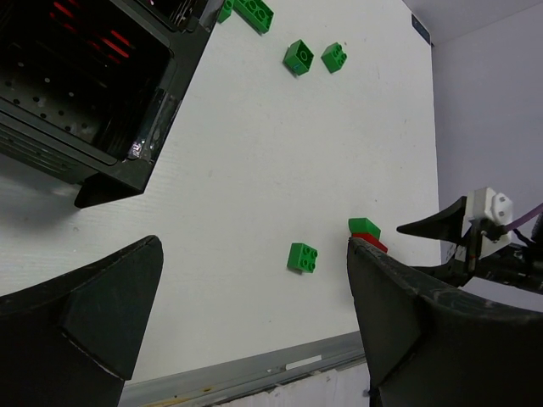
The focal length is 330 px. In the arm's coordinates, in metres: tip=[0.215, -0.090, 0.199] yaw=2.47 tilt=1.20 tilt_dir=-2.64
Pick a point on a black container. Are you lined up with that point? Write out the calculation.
Black container: at (97, 72)
Spot straight below the gripper: (105, 250)
Gap right in the picture ~ -0.036 m
Gap up in the picture ~ 0.125 m
Picture right, in the arm's axes = (cos(yaw), sin(yaw)) = (cos(2.47), sin(2.47)) = (-0.783, 0.622)
Picture up, in the arm's axes = (-sin(yaw), cos(yaw)) = (-0.622, -0.783)
Move = gap right * picture right + gap up * picture up = -0.036 * (-0.783, 0.622) + 0.125 * (-0.622, -0.783) = (-0.050, -0.120) m
Target = tip + move = (0.215, -0.090) + (-0.050, -0.120) = (0.165, -0.210) m
Length of the move = sqrt((-0.050)**2 + (-0.120)**2) = 0.130 m
Lined up (within 0.02 m)? 0.130 >= 0.02, so no
